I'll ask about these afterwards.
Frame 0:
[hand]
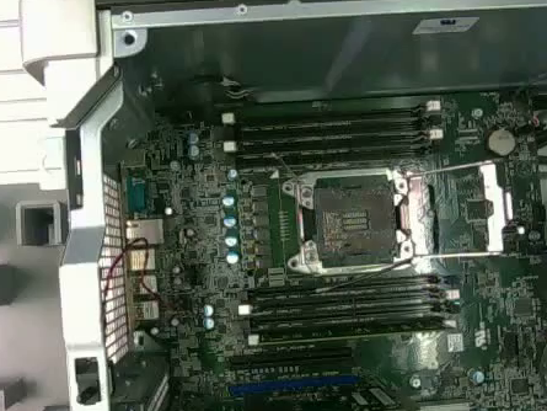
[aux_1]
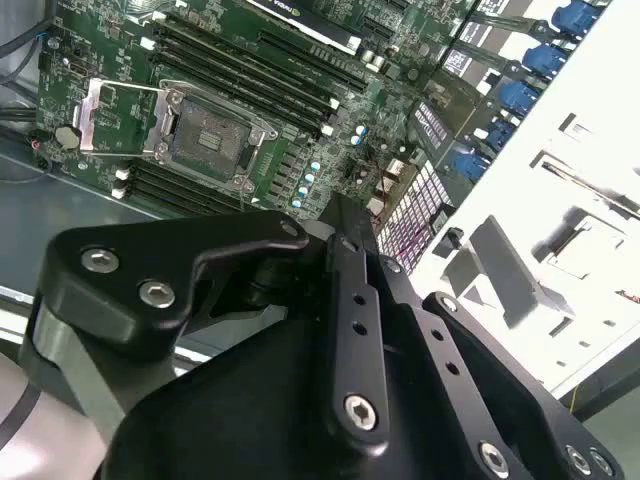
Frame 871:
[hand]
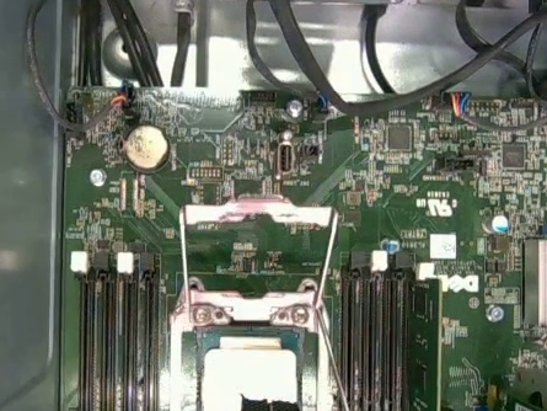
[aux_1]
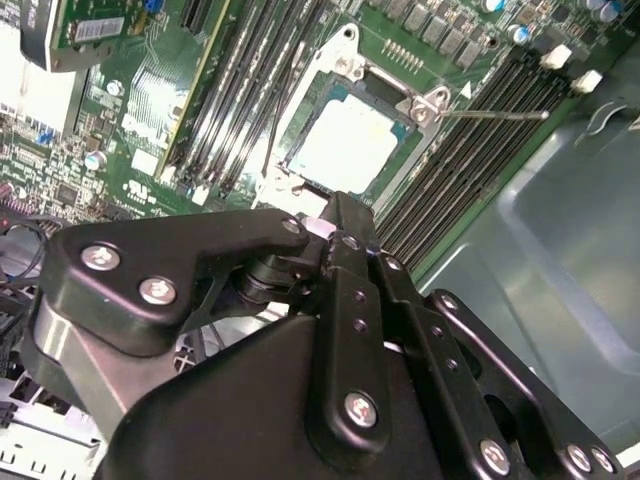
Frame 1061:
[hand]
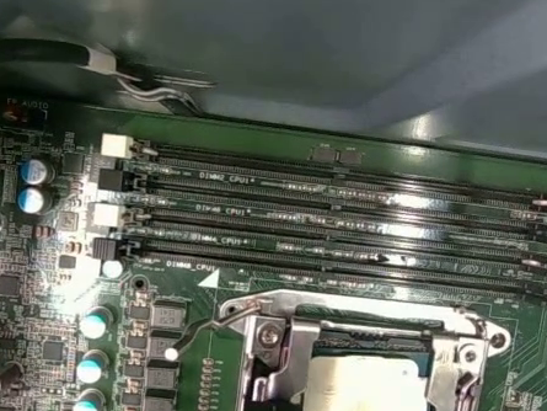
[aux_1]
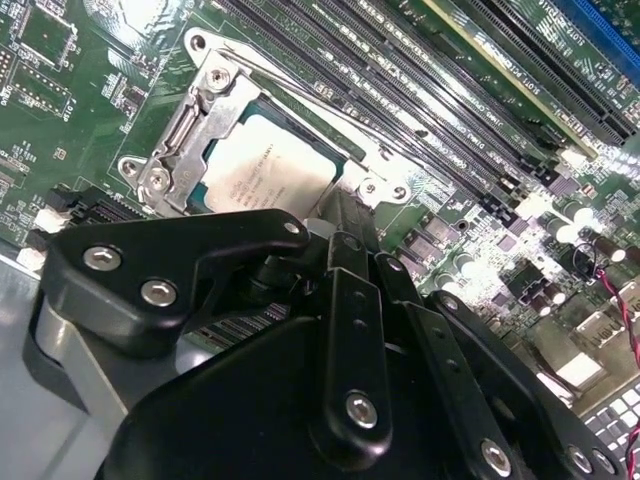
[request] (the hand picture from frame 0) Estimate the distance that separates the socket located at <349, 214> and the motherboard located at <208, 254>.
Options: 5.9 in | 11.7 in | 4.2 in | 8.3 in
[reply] 4.2 in
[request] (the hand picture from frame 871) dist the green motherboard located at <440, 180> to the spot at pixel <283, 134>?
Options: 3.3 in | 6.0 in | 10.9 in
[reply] 3.3 in
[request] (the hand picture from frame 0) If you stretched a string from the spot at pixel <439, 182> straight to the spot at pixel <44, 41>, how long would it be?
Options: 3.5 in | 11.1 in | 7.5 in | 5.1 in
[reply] 11.1 in
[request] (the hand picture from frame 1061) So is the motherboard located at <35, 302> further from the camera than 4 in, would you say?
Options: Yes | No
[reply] Yes
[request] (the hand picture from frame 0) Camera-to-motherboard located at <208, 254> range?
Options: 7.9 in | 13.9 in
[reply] 13.9 in
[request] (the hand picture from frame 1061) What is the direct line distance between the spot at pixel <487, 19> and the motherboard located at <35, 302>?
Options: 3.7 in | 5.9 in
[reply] 5.9 in
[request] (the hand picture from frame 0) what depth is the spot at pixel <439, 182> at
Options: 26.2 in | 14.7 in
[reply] 14.7 in
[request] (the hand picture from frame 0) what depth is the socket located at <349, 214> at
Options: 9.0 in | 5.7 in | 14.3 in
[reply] 14.3 in
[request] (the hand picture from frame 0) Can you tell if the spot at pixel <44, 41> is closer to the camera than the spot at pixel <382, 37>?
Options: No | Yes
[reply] Yes
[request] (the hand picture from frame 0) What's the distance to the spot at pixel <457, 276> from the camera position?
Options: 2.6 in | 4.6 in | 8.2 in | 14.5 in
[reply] 14.5 in
